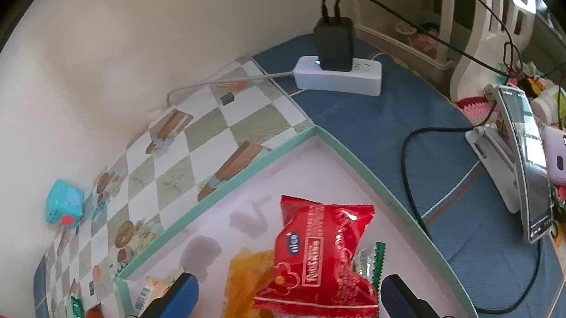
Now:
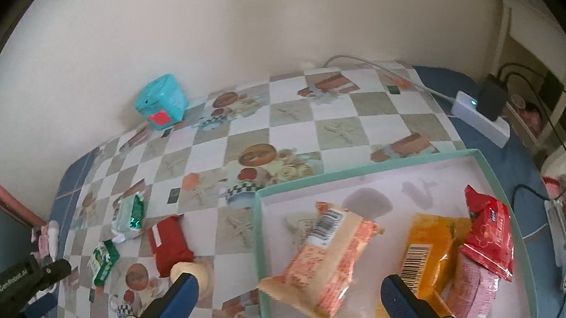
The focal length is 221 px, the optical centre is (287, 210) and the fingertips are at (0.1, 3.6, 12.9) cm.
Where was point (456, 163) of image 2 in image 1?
[294, 156]
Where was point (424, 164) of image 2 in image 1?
[249, 179]
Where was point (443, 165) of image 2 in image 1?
[275, 169]
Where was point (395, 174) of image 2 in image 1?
[219, 208]
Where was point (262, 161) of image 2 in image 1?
[127, 239]
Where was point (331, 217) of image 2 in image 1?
[142, 295]
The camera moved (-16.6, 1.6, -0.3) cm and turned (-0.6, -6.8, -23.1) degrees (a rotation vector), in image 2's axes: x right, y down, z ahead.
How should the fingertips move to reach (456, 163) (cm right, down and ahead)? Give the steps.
Same point in image 1: (294, 156)
Lens distortion: too large to triangulate
Depth ≈ 22.0 cm
Right of the camera ≈ 22.0 cm
Down from the camera ≈ -6.1 cm
Offset = (right, down, depth) - fingertips = (22.0, -6.1, 22.0) - (0.1, 3.6, 12.9) = (21.9, -9.7, 9.1) cm
Between the fingers? no
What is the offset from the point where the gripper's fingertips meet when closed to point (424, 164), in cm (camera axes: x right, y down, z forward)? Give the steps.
Same point in image 1: (249, 179)
Lens distortion: too large to triangulate
Depth ≈ 22.0 cm
Right of the camera ≈ 16.1 cm
Down from the camera ≈ -5.5 cm
Offset = (right, down, depth) - fingertips = (16.1, -5.5, 22.0) - (0.1, 3.6, 12.9) = (16.0, -9.1, 9.1) cm
Between the fingers? no
